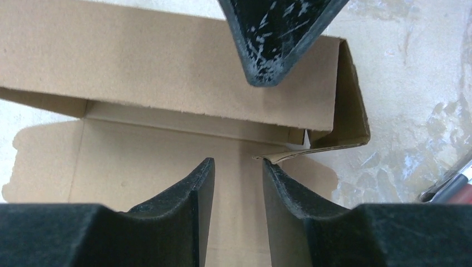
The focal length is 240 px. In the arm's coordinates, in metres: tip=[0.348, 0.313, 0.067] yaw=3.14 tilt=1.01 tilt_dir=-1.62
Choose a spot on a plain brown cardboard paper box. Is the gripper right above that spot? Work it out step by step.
Plain brown cardboard paper box: at (89, 52)
Spot straight below the gripper: (234, 162)
Gap right in the picture ≈ -0.072 m
Gap up in the picture ≈ 0.051 m
Picture right, in the arm's axes = (cos(yaw), sin(yaw)) = (cos(3.14), sin(3.14)) = (-1.000, 0.002)
Picture up, in the arm's axes = (-sin(yaw), cos(yaw)) = (-0.002, -1.000)
Move = gap right × picture right + gap up × picture up = -0.072 × (-1.000, 0.002) + 0.051 × (-0.002, -1.000) = (0.072, -0.051) m
New position = tip + move = (0.348, 0.313) + (0.072, -0.051) = (0.420, 0.262) m
Distance to move = √(0.072² + (-0.051)²) = 0.088 m
Lined up (within 0.02 m)? 0.088 ≥ 0.02, so no
